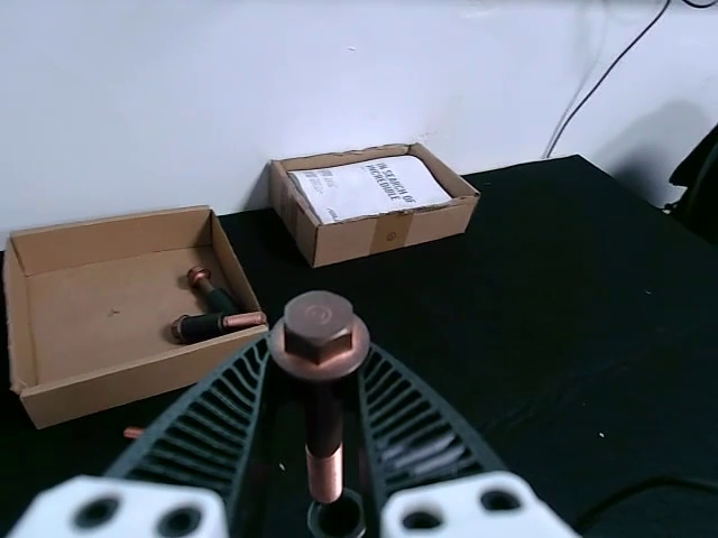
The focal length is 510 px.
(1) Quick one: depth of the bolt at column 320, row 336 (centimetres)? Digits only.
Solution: 10.6
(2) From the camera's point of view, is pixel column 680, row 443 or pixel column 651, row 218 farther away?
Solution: pixel column 651, row 218
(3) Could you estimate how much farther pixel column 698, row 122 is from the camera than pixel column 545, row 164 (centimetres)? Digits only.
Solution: 22.8
